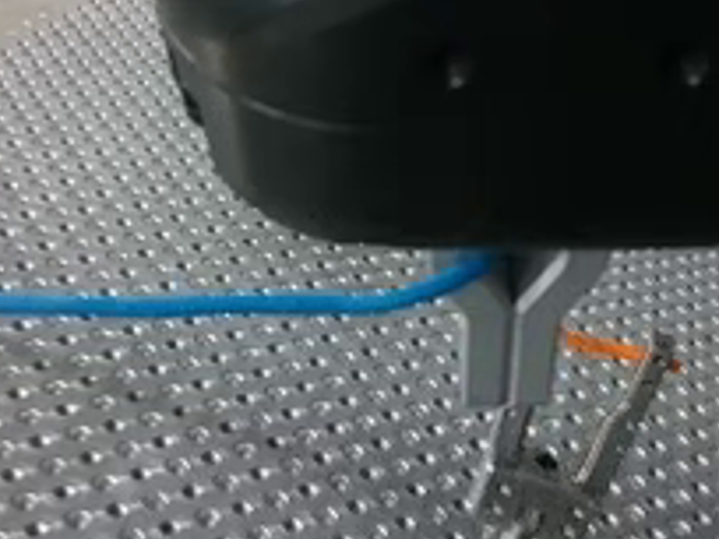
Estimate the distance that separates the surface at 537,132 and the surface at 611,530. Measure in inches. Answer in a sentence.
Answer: The actual distance between the surface at 537,132 and the surface at 611,530 is close to 14.9in.
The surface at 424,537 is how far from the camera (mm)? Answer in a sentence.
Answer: The surface at 424,537 is at a depth of 410mm.
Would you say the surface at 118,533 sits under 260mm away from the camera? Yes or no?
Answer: no
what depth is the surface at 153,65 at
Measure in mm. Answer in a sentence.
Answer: From the viewpoint of this photo, the surface at 153,65 is 712mm away.
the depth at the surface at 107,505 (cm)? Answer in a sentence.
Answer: The surface at 107,505 appears at a camera distance of 39.2cm.
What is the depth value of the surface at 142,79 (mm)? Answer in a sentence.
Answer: The surface at 142,79 appears at a camera distance of 692mm.
